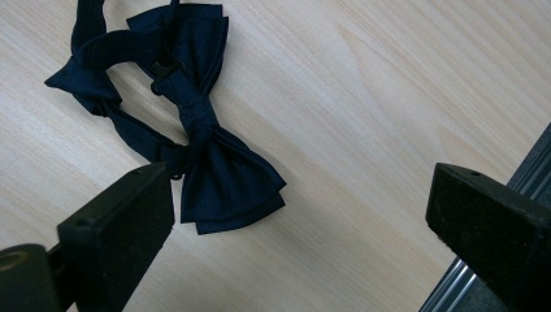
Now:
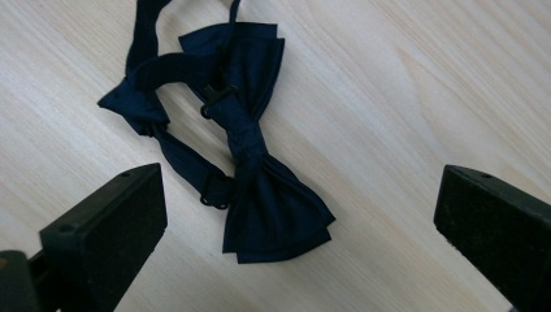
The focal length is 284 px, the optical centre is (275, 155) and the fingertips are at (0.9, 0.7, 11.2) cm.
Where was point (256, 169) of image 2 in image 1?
[207, 140]
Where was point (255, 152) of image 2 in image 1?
[205, 123]
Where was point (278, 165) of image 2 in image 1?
[230, 136]
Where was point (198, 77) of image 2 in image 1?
[145, 54]
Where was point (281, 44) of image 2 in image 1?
[225, 22]
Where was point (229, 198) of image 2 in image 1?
[182, 167]
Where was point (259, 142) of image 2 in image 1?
[209, 113]
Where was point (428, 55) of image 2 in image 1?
[366, 30]
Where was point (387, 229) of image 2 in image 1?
[338, 193]
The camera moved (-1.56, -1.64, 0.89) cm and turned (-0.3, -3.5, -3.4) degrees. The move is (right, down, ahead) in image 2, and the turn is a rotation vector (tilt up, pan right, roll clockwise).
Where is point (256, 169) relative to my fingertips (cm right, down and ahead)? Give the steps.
Match in image 1: (207, 140)
Lens distortion: small
With the camera's turn undone = (207, 140) rotated by (0.3, 3.5, 3.4) degrees = (226, 135)
Shift in y = 135 - 169 = -34 px
Pixels from centre = 135 - 155 = -20 px
Depth = (focal length * move down - pixels from centre * move ahead) / shift = (284 * (-1.64) - (-20) * 0.89) / (-34) = (-465.76 - (-17.8)) / (-34) = -447.96 / (-34) = 13.2 cm
Right of the camera = (x - centre x) * depth / focal length = (256 - 275) * 13.2 / 284 = -0.9 cm
Down from the camera = (y - centre y) * depth / focal length = (169 - 155) * 13.2 / 284 = 0.7 cm
Offset = (right, down, depth) - fingertips = (-0.9, 0.7, 13.2) - (0.9, 0.7, 11.2) = (-1.8, 0.0, 2.0) cm
Between the fingers? no
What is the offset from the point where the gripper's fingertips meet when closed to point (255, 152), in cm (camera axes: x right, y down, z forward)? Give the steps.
Match in image 1: (205, 123)
Lens distortion: small
With the camera's turn undone = (205, 123) rotated by (0.3, 3.5, 3.4) degrees = (225, 118)
Shift in y = 118 - 152 = -34 px
Pixels from centre = 118 - 155 = -37 px
Depth = (focal length * move down - pixels from centre * move ahead) / shift = (284 * (-1.64) - (-37) * 0.89) / (-34) = (-465.76 - (-32.93)) / (-34) = -432.83 / (-34) = 12.7 cm
Right of the camera = (x - centre x) * depth / focal length = (255 - 275) * 12.7 / 284 = -0.9 cm
Down from the camera = (y - centre y) * depth / focal length = (152 - 155) * 12.7 / 284 = -0.1 cm
Offset = (right, down, depth) - fingertips = (-0.9, -0.1, 12.7) - (0.9, 0.7, 11.2) = (-1.8, -0.8, 1.5) cm
Between the fingers? no
